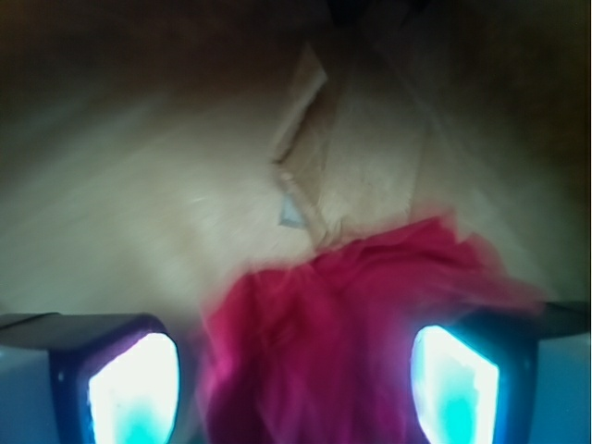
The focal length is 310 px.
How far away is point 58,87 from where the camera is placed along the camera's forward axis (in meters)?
0.091

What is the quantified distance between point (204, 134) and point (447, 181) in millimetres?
80

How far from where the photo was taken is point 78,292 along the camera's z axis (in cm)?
9.3

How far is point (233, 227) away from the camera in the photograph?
0.325ft

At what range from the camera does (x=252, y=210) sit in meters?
0.099

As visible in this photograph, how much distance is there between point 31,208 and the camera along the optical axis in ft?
0.316

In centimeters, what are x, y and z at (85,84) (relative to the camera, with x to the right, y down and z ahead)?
(-6.2, -4.5, 9.2)

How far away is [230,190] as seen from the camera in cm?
10.0

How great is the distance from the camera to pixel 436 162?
0.317 feet

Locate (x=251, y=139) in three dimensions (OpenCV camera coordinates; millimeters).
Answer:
(-10, -28, 99)

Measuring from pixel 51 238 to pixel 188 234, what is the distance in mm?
46

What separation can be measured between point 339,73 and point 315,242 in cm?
5.5

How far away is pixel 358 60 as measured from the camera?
95 millimetres

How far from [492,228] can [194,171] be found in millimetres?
98

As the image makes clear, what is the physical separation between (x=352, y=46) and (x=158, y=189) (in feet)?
0.252

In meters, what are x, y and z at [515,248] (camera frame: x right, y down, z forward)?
(0.075, 0.007, 0.093)

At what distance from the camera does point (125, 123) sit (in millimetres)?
97

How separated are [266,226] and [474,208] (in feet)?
0.220
